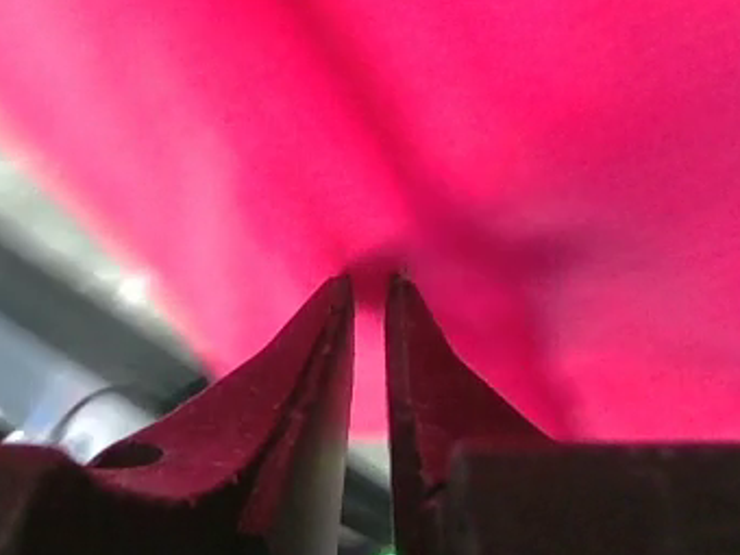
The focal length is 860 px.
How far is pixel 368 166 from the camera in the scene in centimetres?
15.3

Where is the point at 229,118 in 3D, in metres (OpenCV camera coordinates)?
(-0.025, -0.029, 0.154)

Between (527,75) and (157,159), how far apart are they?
0.087m

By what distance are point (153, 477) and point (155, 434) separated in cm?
1.9

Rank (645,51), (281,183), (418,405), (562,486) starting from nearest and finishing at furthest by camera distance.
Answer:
(562,486), (418,405), (645,51), (281,183)

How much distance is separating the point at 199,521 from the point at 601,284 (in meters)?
0.108

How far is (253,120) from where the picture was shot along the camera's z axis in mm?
152

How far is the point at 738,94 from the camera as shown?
113 millimetres

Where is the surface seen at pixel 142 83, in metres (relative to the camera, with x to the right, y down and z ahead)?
(-0.043, -0.037, 0.160)

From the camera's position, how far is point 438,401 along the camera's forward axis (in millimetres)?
93

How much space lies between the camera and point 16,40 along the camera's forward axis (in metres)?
0.170

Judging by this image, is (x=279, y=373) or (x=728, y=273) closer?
(x=279, y=373)

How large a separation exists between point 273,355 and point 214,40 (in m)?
0.060

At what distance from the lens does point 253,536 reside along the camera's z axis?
3.24 inches

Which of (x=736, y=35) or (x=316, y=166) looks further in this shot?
(x=316, y=166)

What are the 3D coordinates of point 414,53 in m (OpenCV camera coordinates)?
(0.007, -0.035, 0.130)

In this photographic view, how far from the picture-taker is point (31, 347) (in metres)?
0.367

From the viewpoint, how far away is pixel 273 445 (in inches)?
3.68

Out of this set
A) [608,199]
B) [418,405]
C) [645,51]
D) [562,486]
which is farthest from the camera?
[608,199]

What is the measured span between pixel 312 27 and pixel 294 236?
0.049 metres

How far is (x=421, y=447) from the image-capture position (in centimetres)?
7.9

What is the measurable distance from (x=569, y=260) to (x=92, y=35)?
0.318 ft

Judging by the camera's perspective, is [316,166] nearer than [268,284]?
Yes
